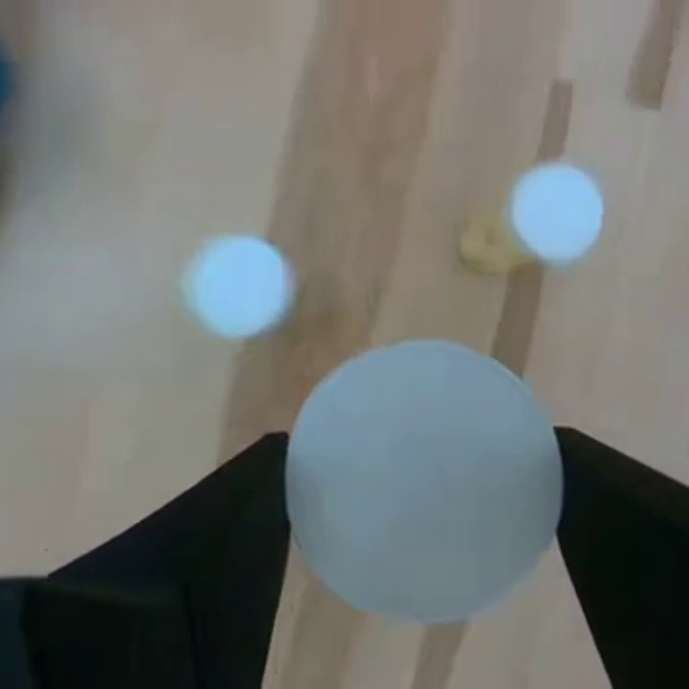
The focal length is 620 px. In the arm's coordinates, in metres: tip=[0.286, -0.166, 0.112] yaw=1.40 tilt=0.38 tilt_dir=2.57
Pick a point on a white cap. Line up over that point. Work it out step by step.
White cap: at (425, 477)
Spot straight below the gripper: (416, 459)
Gap right in the picture: about -0.002 m
Gap up in the picture: about 0.000 m
Picture right, in the arm's axes = (cos(yaw), sin(yaw)) = (cos(1.40), sin(1.40)) = (0.170, 0.985)
Picture up, in the arm's axes = (-sin(yaw), cos(yaw)) = (-0.985, 0.170)
Move = gap right * picture right + gap up * picture up = -0.002 * (0.170, 0.985) + 0.000 * (-0.985, 0.170) = (0.000, -0.002) m
New position = tip + move = (0.286, -0.166) + (0.000, -0.002) = (0.286, -0.168) m
Distance to move = sqrt(0.000^2 + (-0.002)^2) = 0.002 m
Lined up already (within 0.02 m)? 0.002 < 0.02, so yes
